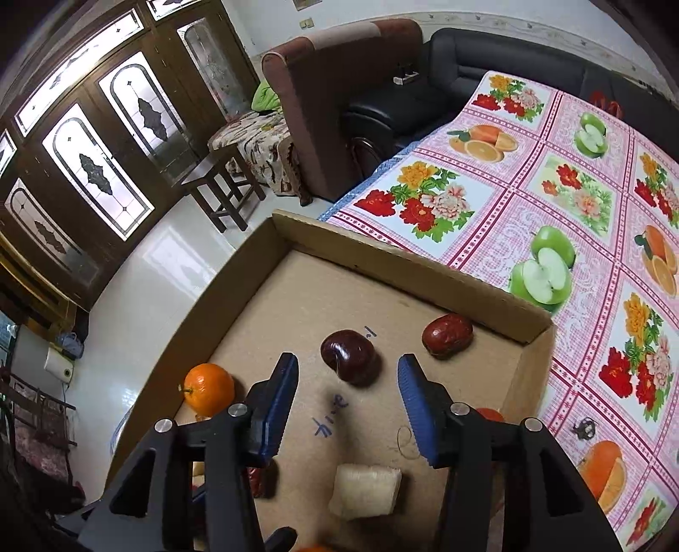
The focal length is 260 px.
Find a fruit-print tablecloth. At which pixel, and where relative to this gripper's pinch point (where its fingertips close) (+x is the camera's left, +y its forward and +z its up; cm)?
(552, 204), offset (-18.6, 4.4, 11.6)

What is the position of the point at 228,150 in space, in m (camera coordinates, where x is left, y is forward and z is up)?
(0.729, 1.318, 0.876)

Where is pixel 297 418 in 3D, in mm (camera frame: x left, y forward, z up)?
(29, 141, -75)

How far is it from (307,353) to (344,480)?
0.08 m

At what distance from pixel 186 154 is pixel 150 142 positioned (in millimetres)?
471

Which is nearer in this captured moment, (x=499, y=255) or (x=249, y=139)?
(x=499, y=255)

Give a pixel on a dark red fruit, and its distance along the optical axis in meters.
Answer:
(349, 357), 0.133 meters

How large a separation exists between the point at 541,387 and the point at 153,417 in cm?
24.8

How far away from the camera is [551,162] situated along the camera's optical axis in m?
0.19

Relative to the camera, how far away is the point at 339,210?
0.762ft

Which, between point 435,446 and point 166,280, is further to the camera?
point 166,280

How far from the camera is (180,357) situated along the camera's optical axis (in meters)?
0.16

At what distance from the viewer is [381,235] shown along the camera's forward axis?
203mm

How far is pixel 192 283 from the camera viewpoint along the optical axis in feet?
4.88

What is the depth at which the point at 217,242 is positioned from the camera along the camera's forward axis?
1.62 metres

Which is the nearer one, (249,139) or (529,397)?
(529,397)

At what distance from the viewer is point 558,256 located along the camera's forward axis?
152 millimetres

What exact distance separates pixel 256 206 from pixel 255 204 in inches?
0.85

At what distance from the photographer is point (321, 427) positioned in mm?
136
